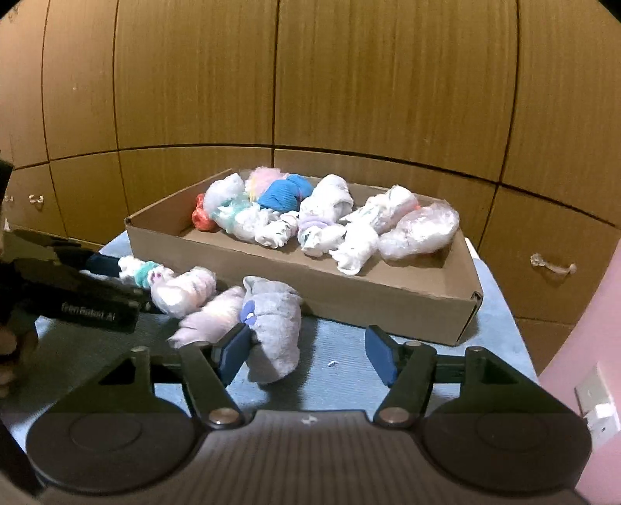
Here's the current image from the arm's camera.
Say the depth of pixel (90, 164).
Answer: 429mm
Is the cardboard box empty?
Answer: No, it isn't.
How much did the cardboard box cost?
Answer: The photo can't tell us what the box cost.
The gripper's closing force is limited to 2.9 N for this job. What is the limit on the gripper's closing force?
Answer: 2.9 N
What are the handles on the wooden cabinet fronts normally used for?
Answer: They are normally used for pulling the drawers or doors open.
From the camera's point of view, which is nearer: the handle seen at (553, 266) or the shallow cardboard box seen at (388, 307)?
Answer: the shallow cardboard box
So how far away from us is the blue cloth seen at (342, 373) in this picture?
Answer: 174mm
